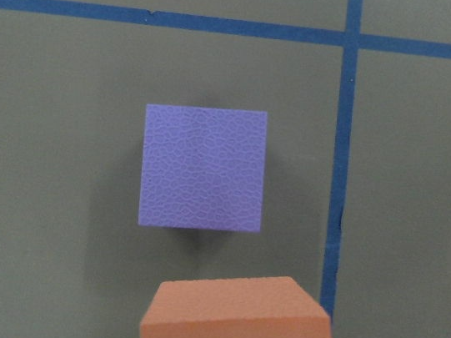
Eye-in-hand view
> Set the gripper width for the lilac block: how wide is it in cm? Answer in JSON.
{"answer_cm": 6}
